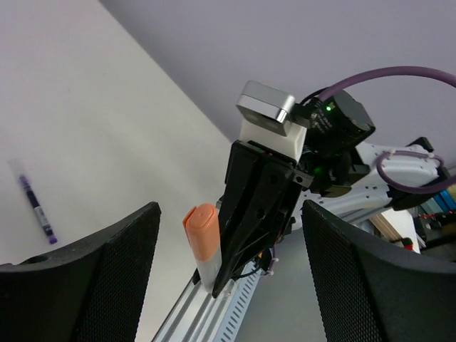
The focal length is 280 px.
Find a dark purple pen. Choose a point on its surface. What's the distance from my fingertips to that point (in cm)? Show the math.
Where the fingertips would meet: pixel (228, 207), depth ≈ 14.9 cm
Dark purple pen: pixel (43, 221), depth ≈ 39.7 cm
Ahead = object depth - fingertip depth = 39.7 - 14.9 = 24.8 cm
Right of the fingertips ≈ -26.8 cm
Down from the fingertips ≈ 5.2 cm
Distance = √(ahead² + right² + down²) = √(24.8² + (-26.8)² + 5.2²) = 36.9 cm
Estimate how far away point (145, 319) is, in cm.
42.5
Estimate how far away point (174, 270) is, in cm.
49.7
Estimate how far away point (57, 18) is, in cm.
61.6
